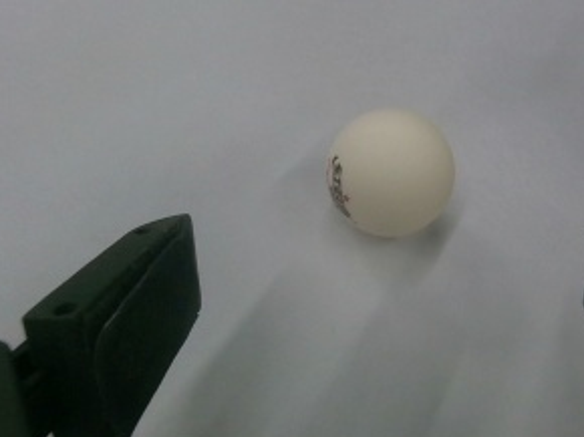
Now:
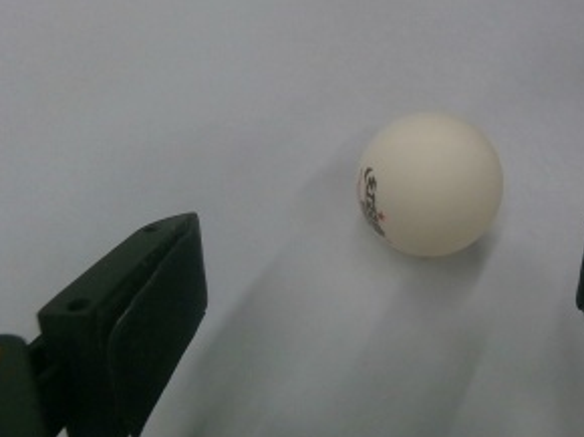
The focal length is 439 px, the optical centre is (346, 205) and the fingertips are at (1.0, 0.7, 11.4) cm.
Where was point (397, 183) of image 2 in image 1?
[362, 171]
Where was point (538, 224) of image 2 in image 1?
[493, 213]
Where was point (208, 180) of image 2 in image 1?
[194, 181]
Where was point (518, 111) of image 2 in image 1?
[477, 115]
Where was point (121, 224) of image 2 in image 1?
[117, 225]
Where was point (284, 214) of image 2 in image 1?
[263, 205]
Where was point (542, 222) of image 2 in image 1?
[497, 211]
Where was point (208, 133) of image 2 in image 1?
[194, 139]
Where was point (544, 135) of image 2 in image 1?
[500, 136]
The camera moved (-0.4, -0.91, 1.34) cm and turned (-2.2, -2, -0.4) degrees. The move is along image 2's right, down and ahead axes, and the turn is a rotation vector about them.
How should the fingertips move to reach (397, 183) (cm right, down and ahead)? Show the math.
Match in image 1: (362, 171)
Lens distortion: small
With the camera's turn undone = (362, 171) rotated by (2.2, 2, 0.4) degrees = (378, 154)
Parallax in y = 154 - 183 = -29 px
Pixels from centre = 154 - 205 = -51 px
Depth = (focal length · move down - pixels from centre · move ahead) / parallax = (439 · (-0.91) - (-51) · 1.34) / (-29) = (-399.49 - (-68.34)) / (-29) = -331.15 / (-29) = 11.4 cm
Right of the camera = (x - centre x) · depth / focal length = (397 - 346) · 11.4 / 439 = 1.3 cm
Down from the camera = (y - centre y) · depth / focal length = (183 - 205) · 11.4 / 439 = -0.6 cm
Offset = (right, down, depth) - fingertips = (1.3, -0.6, 11.4) - (1.0, 0.7, 11.4) = (0.3, -1.3, 0.0) cm
Between the fingers? maybe
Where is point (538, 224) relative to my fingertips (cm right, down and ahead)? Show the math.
Match in image 1: (493, 213)
Lens distortion: small
With the camera's turn undone = (493, 213) rotated by (2.2, 2, 0.4) degrees = (510, 197)
Parallax in x = 510 - 538 = -28 px
Pixels from centre = 510 - 346 = 164 px
Depth = (focal length · move right - pixels from centre · move ahead) / parallax = (439 · (-0.4) - 164 · 1.34) / (-28) = (-175.6 - 219.76) / (-28) = -395.36 / (-28) = 14.1 cm
Right of the camera = (x - centre x) · depth / focal length = (538 - 346) · 14.1 / 439 = 6.2 cm
Down from the camera = (y - centre y) · depth / focal length = (224 - 205) · 14.1 / 439 = 0.6 cm
Offset = (right, down, depth) - fingertips = (6.2, 0.6, 14.1) - (1.0, 0.7, 11.4) = (5.2, -0.1, 2.7) cm
Between the fingers? no
